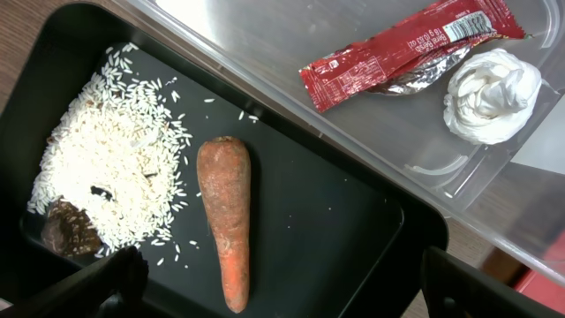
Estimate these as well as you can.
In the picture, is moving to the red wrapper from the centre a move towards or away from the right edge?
towards
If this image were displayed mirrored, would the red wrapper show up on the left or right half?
left
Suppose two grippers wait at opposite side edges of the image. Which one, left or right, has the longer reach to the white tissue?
left
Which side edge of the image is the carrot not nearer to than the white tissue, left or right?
right
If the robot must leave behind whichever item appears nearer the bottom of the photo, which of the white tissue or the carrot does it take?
the white tissue
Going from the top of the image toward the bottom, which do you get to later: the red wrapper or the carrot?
the carrot
